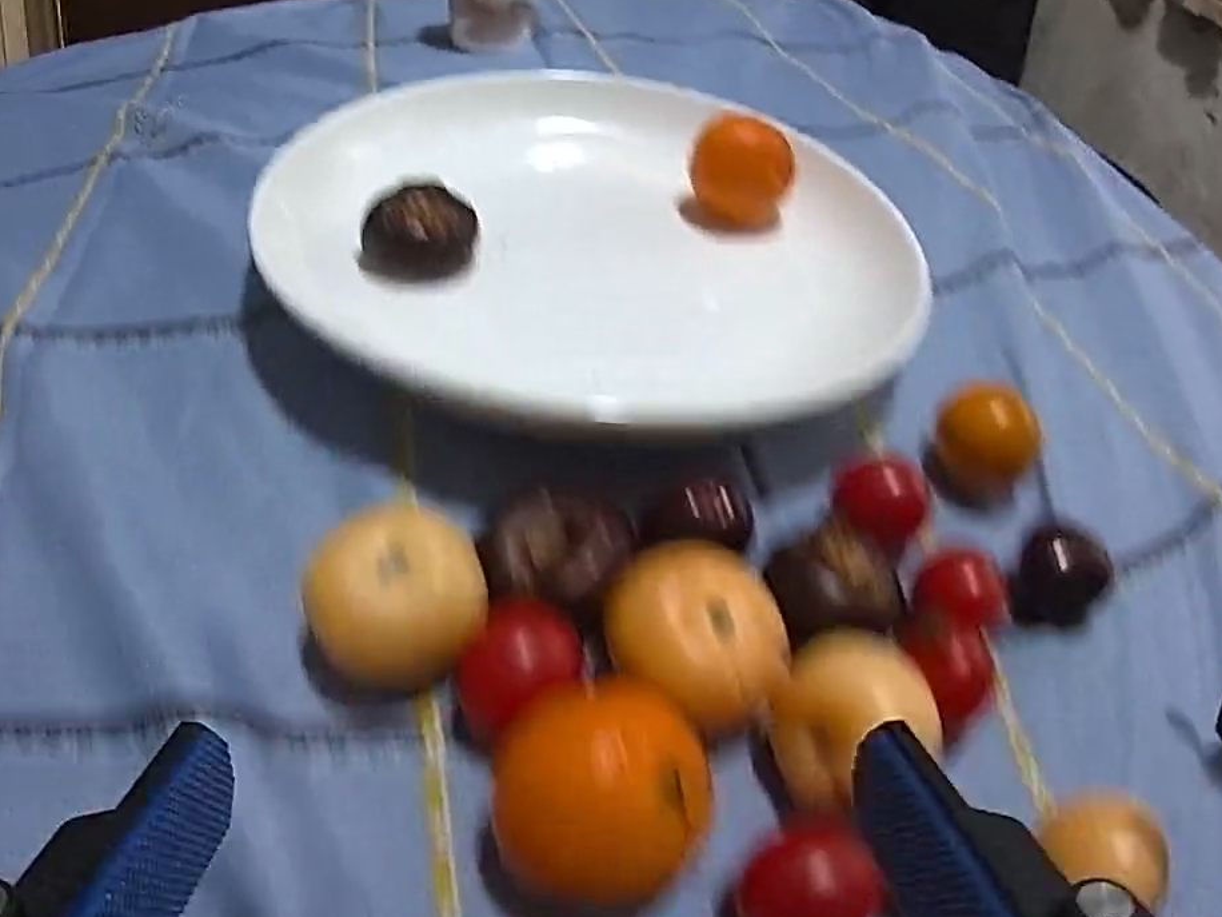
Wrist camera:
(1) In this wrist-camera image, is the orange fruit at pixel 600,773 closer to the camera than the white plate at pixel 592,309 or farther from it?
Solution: closer
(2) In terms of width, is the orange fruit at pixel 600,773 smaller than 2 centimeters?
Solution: no
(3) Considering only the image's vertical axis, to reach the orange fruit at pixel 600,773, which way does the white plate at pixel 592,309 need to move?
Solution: down
